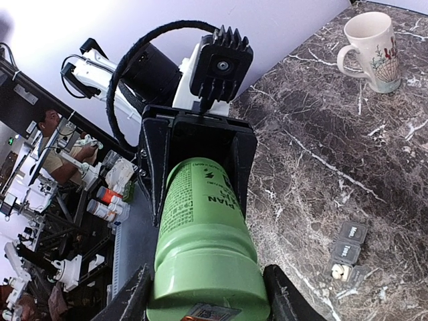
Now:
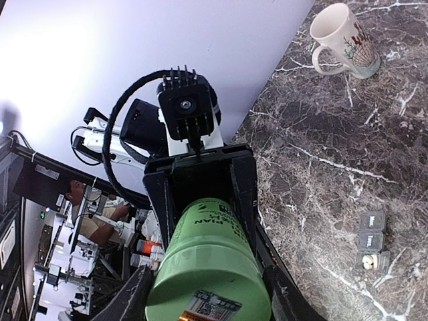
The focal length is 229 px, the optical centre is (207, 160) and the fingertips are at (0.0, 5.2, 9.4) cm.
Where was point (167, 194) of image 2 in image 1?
[167, 145]
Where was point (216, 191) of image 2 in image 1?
[208, 156]
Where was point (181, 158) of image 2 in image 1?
[185, 114]
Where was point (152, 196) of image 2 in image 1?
[150, 144]
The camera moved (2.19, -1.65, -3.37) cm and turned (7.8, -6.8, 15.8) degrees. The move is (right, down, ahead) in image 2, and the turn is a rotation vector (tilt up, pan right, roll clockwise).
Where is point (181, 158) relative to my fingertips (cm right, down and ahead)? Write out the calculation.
In image 1: (185, 114)
Lens distortion: small
Without the rotation = (185, 114) rotated by (-7.8, 6.8, -15.8) degrees = (205, 149)
Disparity in x = 205 - 181 = 24 px
Pixels from centre = 205 - 207 = -2 px
Depth = (focal length * move right - pixels from centre * move ahead) / disparity = (229 * 2.19 - (-2) * (-3.37)) / 24 = (501.51 - 6.74) / 24 = 494.77 / 24 = 20.6 cm
Right of the camera = (x - centre x) * depth / focal length = (181 - 207) * 20.6 / 229 = -2.3 cm
Down from the camera = (y - centre y) * depth / focal length = (158 - 160) * 20.6 / 229 = -0.2 cm
From the fingertips = (right, down, depth) - fingertips = (-2.3, -0.2, 20.6) - (0.0, 5.2, 9.4) = (-2.3, -5.4, 11.2) cm
Between the fingers? no
